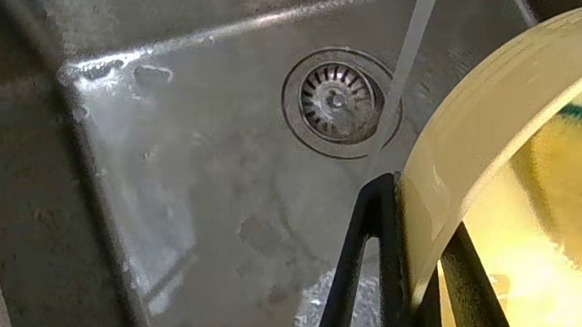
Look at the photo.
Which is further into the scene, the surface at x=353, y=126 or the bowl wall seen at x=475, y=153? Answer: The surface at x=353, y=126.
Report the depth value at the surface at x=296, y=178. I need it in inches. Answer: 19.4 in.
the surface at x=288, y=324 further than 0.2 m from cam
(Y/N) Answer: Y.
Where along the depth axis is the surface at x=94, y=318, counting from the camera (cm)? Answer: 34.1 cm.
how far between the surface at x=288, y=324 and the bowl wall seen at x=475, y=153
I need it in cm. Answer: 37.8 cm.
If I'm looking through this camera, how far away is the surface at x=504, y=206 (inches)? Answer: 5.9 in.
